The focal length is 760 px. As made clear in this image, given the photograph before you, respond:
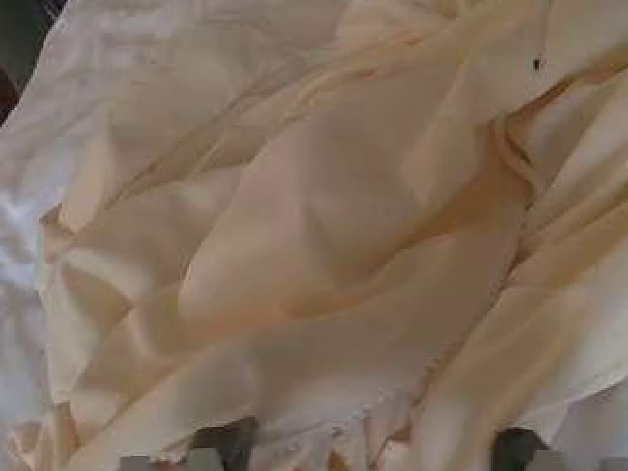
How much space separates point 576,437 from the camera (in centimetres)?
22.4

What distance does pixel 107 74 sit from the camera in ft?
2.92

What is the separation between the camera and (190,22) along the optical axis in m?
0.79

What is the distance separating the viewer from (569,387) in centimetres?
22.5

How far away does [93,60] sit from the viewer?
1.02 meters

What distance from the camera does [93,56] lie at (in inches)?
40.66

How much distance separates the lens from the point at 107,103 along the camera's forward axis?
77.0 cm

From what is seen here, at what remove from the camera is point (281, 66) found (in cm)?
56.5
